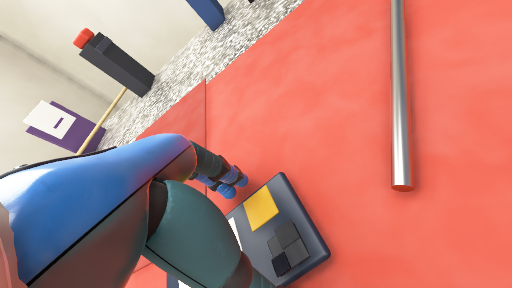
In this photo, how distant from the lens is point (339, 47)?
247mm

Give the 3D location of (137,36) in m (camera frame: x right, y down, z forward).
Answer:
(-0.821, -0.744, 1.542)

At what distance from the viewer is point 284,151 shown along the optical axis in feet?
0.712

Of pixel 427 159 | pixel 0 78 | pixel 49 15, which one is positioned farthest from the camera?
pixel 49 15

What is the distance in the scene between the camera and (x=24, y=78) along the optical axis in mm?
1391

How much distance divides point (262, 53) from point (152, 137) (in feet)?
0.939

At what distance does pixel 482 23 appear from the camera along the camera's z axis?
6.42 inches

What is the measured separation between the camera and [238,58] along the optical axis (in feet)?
1.319

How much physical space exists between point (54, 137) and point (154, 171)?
2.811ft

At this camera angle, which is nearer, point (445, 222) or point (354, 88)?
point (445, 222)

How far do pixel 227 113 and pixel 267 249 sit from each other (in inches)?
8.11

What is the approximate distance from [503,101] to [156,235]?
196 millimetres

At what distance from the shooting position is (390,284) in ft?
0.394

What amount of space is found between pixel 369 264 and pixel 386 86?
0.137 metres

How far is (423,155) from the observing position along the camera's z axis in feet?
0.467

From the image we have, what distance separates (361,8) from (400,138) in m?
0.194

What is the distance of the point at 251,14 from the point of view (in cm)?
52.5

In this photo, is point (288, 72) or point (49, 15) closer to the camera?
point (288, 72)

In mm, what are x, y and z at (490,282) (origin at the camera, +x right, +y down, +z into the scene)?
(105, 62, 100)

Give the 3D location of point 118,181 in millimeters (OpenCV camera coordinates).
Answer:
(-41, 11, 67)

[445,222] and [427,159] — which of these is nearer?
[445,222]

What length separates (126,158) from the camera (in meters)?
0.078

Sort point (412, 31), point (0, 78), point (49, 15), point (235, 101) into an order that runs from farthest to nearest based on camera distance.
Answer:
point (49, 15), point (0, 78), point (235, 101), point (412, 31)
